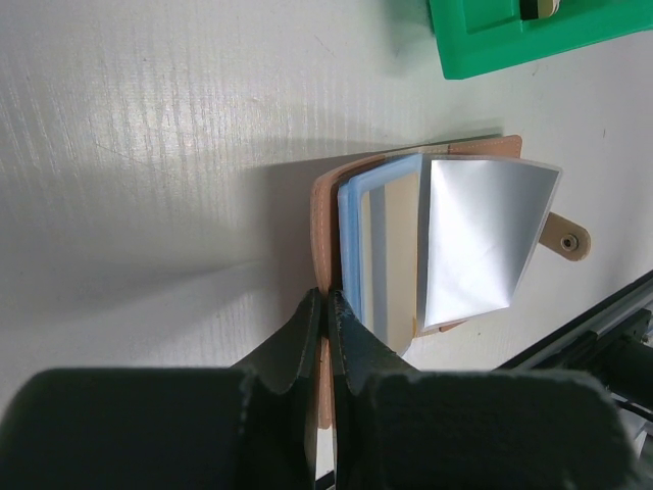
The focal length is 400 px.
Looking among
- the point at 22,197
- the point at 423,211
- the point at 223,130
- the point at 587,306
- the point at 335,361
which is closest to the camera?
the point at 335,361

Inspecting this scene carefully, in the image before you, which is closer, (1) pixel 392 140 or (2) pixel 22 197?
(2) pixel 22 197

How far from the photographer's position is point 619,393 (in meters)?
0.42

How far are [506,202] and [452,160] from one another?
1.61 inches

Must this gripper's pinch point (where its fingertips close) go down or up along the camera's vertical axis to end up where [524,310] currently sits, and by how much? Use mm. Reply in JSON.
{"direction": "down", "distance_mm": 28}

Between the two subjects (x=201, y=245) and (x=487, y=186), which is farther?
(x=487, y=186)

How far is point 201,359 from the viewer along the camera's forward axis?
0.498ft

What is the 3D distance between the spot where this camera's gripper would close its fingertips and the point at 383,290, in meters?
0.03

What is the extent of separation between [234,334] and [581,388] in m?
0.14

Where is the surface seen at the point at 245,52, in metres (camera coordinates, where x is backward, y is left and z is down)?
(-0.129, 0.026, -0.064)

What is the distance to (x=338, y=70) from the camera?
151mm

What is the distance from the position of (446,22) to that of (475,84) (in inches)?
2.76

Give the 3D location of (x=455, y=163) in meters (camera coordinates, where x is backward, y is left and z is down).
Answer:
(-0.168, -0.055, -0.037)

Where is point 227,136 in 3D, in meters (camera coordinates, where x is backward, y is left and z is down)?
(-0.133, 0.033, -0.038)

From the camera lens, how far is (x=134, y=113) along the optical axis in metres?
0.12

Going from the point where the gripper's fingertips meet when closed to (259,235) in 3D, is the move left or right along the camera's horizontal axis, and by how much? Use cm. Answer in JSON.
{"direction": "left", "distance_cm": 2.3}

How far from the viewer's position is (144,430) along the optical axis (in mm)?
30

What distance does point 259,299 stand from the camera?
6.27 inches

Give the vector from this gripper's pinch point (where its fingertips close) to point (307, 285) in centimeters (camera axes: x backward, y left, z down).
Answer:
(-2.2, 0.6, -0.3)

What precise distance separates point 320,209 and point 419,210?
0.05m

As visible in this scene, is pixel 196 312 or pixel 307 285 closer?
pixel 196 312

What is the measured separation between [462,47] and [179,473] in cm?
15.2

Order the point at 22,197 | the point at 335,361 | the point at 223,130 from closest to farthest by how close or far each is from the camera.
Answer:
1. the point at 335,361
2. the point at 22,197
3. the point at 223,130

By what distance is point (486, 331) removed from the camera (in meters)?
0.28

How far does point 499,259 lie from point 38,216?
18.6 centimetres

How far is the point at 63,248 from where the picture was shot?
11.5 centimetres

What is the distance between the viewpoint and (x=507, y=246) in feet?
0.64
